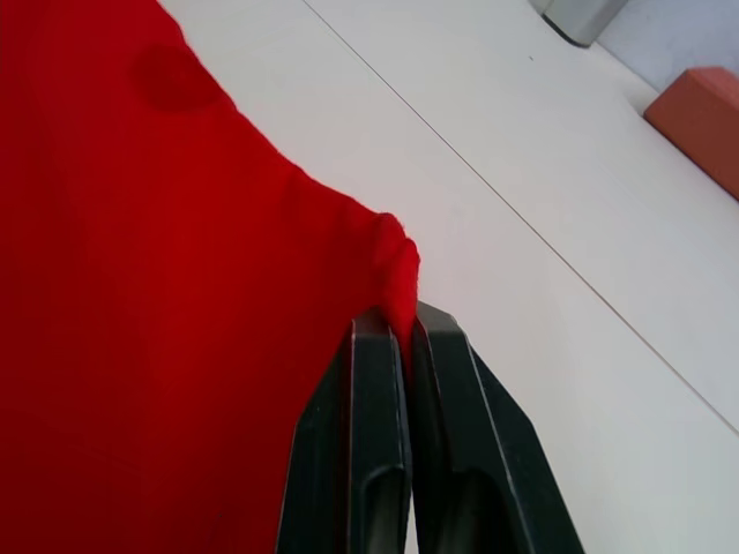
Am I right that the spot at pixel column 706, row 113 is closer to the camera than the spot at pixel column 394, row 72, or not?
nope
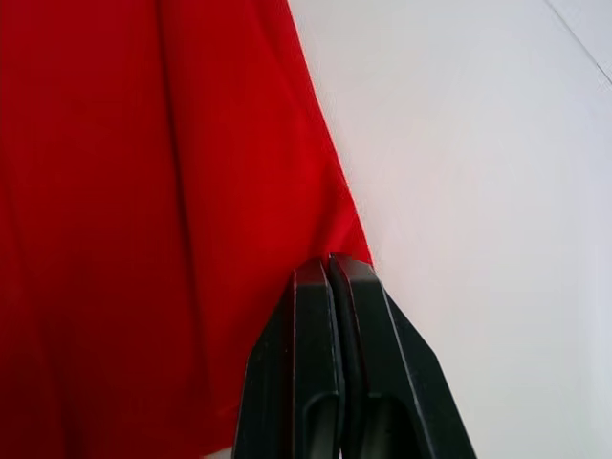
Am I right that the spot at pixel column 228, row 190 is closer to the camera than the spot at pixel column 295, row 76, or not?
yep
